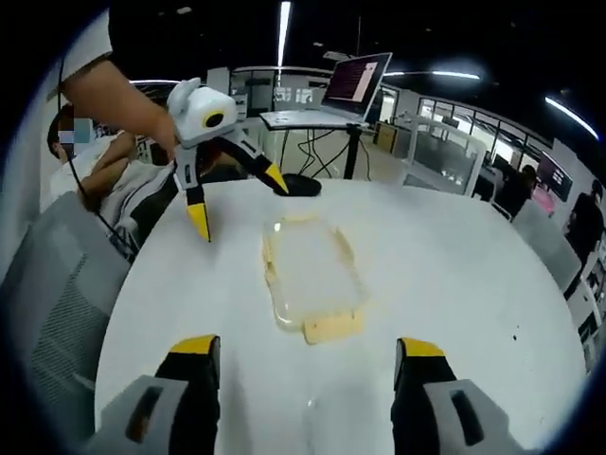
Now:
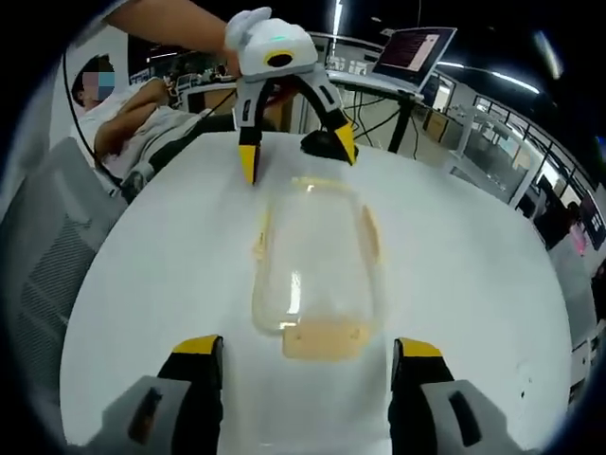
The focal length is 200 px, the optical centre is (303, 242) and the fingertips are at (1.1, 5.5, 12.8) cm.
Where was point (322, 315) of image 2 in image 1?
[326, 309]
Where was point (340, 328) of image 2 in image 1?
[341, 314]
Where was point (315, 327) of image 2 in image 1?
[325, 317]
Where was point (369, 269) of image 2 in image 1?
[350, 272]
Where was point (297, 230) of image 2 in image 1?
[290, 256]
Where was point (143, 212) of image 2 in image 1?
[149, 264]
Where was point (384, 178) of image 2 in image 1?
[346, 203]
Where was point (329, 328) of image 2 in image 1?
[334, 315]
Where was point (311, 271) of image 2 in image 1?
[309, 283]
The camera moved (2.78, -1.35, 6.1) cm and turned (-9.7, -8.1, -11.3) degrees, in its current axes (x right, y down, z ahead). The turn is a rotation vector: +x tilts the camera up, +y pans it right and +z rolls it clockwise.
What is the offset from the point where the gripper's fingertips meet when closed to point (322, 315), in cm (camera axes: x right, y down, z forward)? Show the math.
In image 1: (326, 309)
Lens distortion: small
Corrected for the turn = (326, 309) rotated by (9.7, 8.1, 11.3) degrees = (343, 280)
Shift in y = 280 - 315 = -35 px
Pixels from centre = 280 - 242 = 38 px
Depth = (focal length * move down - pixels from centre * move ahead) / shift = (200 * (-1.35) - 38 * 6.1) / (-35) = (-270 - 231.8) / (-35) = -501.8 / (-35) = 14.3 cm
Right of the camera ~ 1.5 cm
Down from the camera ~ 5.5 cm
Offset = (right, down, depth) - fingertips = (1.5, 5.5, 14.3) - (1.1, 5.5, 12.8) = (0.4, 0.0, 1.5) cm
Between the fingers? no
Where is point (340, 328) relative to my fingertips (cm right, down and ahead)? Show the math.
In image 1: (341, 314)
Lens distortion: small
Corrected for the turn = (341, 314) rotated by (9.7, 8.1, 11.3) degrees = (357, 288)
Shift in y = 288 - 328 = -40 px
Pixels from centre = 288 - 242 = 46 px
Depth = (focal length * move down - pixels from centre * move ahead) / shift = (200 * (-1.35) - 46 * 6.1) / (-40) = (-270 - 280.6) / (-40) = -550.6 / (-40) = 13.8 cm
Right of the camera ~ 2.8 cm
Down from the camera ~ 6.4 cm
Offset = (right, down, depth) - fingertips = (2.8, 6.4, 13.8) - (1.1, 5.5, 12.8) = (1.7, 0.9, 1.0) cm
Between the fingers? maybe
